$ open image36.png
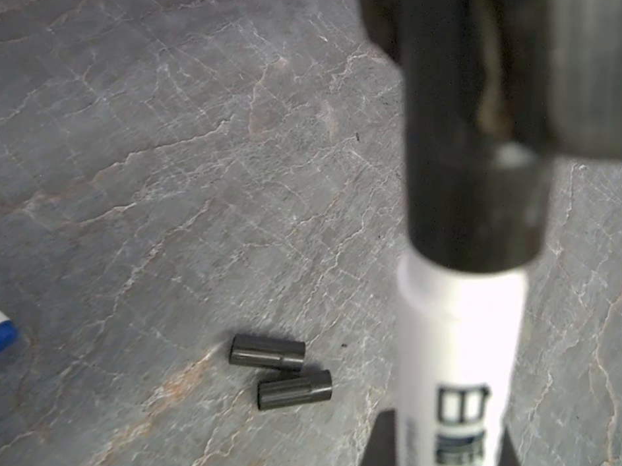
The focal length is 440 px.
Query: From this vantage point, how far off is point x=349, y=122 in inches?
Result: 11.8 inches or so.
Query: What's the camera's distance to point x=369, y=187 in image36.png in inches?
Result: Somewhere near 11.5 inches.
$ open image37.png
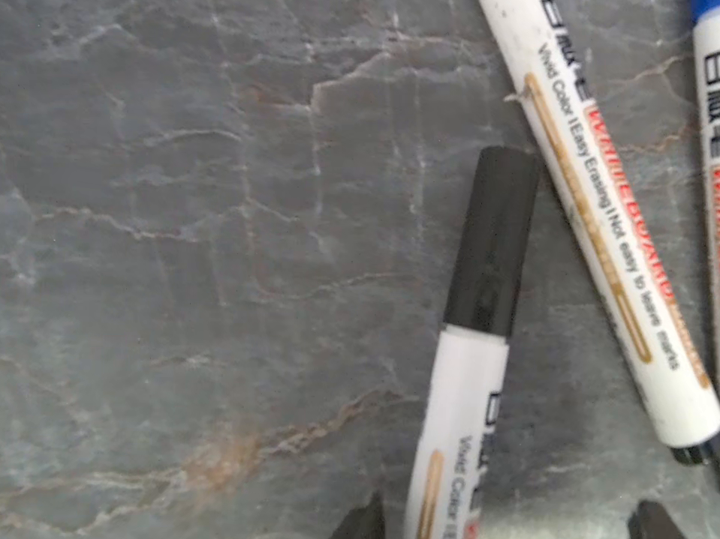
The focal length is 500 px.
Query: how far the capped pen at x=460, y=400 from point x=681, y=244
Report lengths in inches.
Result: The distance is about 2.4 inches.
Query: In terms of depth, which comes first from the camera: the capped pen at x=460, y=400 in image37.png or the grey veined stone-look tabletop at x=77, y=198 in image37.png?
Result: The capped pen is in front.
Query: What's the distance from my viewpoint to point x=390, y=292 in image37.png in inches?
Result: It's about 4.4 inches away.
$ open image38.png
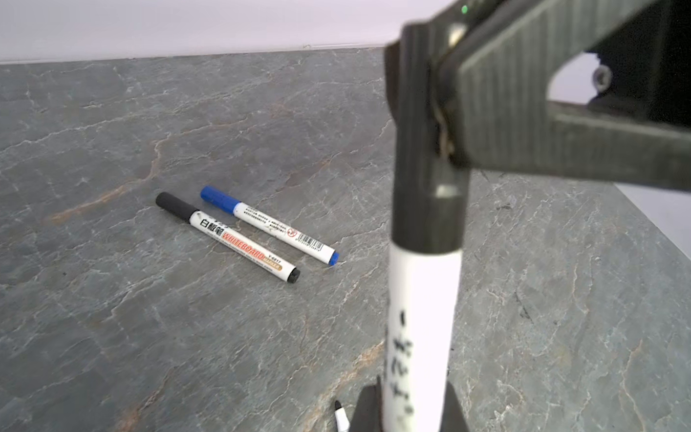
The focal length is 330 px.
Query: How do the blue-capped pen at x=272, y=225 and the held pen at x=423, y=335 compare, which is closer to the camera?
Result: The held pen, by the look of it.
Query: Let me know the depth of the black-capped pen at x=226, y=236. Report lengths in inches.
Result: About 12.1 inches from the camera.
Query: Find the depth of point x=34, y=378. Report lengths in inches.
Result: It's roughly 9.6 inches from the lens.
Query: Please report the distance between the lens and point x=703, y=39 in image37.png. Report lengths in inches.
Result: Estimated at 3.6 inches.
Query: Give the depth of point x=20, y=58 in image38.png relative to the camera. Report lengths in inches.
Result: It's 15.8 inches away.
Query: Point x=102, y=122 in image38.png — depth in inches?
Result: Somewhere near 14.5 inches.
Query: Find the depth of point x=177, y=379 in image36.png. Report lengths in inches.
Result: Approximately 9.2 inches.
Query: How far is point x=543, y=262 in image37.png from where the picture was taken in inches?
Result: About 4.2 inches from the camera.
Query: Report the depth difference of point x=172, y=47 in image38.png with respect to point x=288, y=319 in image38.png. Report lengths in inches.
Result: Point x=172, y=47 in image38.png sits 6.7 inches further back.
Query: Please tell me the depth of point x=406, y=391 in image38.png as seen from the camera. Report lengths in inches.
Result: 2.5 inches.
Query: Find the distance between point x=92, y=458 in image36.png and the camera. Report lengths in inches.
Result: Close to 8.7 inches.
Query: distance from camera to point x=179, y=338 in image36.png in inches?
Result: Maybe 9.4 inches.
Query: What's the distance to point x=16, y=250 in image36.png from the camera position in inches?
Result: 9.3 inches.
